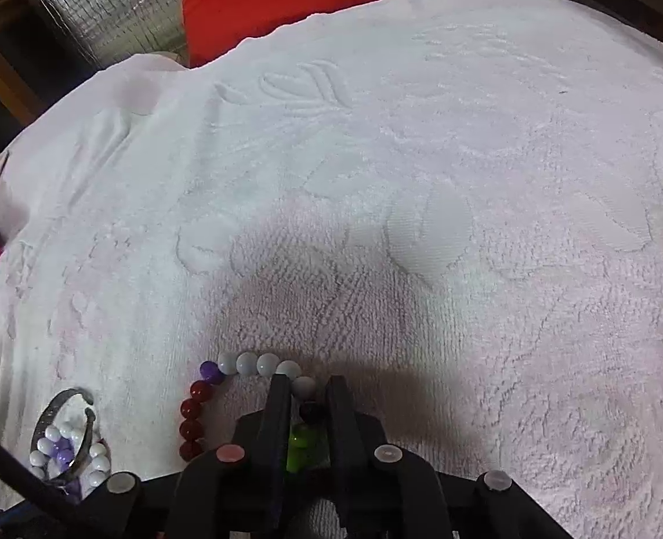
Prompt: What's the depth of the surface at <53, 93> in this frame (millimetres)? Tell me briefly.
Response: The estimated depth of the surface at <53, 93> from the camera is 645mm.

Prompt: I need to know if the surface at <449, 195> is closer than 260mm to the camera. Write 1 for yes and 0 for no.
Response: 1

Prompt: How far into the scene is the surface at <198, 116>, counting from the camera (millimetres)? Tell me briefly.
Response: The estimated depth of the surface at <198, 116> from the camera is 307mm.

